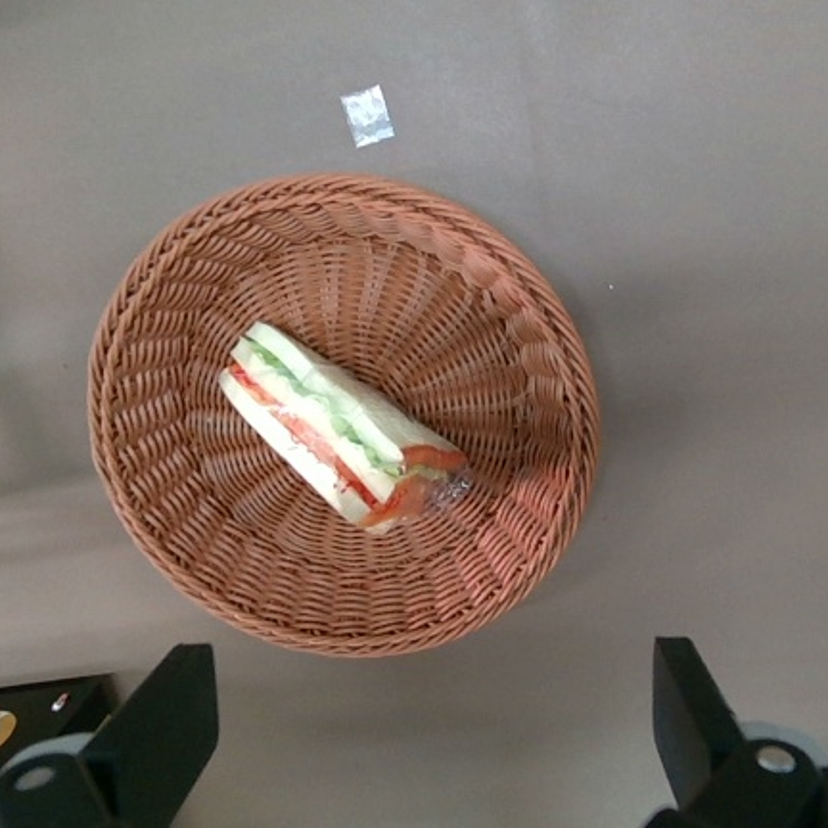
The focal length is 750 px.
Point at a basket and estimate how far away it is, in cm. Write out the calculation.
Position in the image: (173, 541)
Edges: (89, 415), (598, 415)
Apparent size = 598 - 89 = 509 px
Real size ≈ 29.8 cm
Distance from the camera = focal length × real size / apparent size = 750 × 29.8 / 509 = 43.9 cm
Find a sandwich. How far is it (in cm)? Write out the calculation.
Position in the image: (336, 430)
Edges: (307, 481), (371, 390)
Apparent size = √((371 - 307)² + (481 - 390)²) = 111 px
Real size ≈ 6.0 cm
Distance from the camera = focal length × real size / apparent size = 750 × 6.0 / 111 = 40.5 cm
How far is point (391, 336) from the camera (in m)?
0.463
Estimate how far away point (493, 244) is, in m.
0.398
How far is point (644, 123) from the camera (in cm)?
43.6
